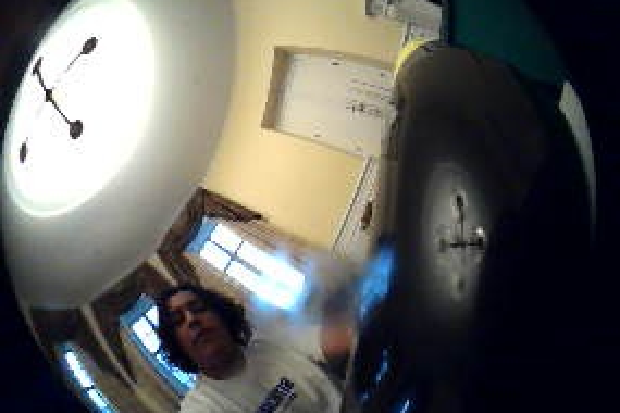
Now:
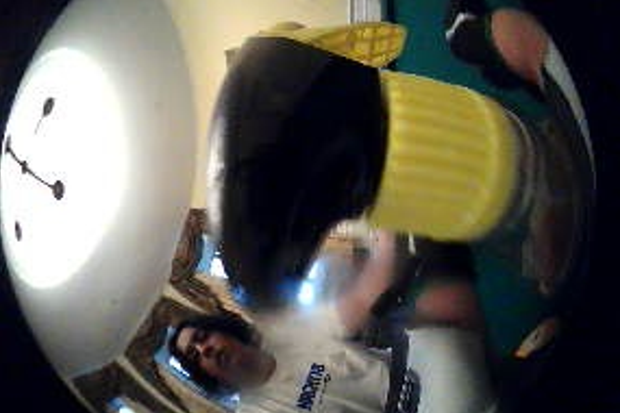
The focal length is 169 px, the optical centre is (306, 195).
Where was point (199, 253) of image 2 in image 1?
[194, 232]
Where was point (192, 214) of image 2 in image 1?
[199, 193]
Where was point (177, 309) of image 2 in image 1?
[155, 280]
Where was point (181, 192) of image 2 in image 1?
[195, 169]
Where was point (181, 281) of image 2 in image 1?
[168, 254]
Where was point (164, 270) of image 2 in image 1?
[156, 238]
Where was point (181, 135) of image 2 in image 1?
[211, 115]
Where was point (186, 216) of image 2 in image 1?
[192, 193]
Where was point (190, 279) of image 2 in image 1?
[177, 254]
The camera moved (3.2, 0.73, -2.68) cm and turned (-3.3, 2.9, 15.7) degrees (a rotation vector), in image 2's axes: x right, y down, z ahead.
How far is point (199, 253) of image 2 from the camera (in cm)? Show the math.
Match in image 1: (194, 232)
Lens distortion: too large to triangulate
Estimated depth ≈ 256.9 cm
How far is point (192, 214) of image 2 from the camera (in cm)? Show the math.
Match in image 1: (199, 193)
Lens distortion: too large to triangulate
Estimated depth ≈ 285.0 cm
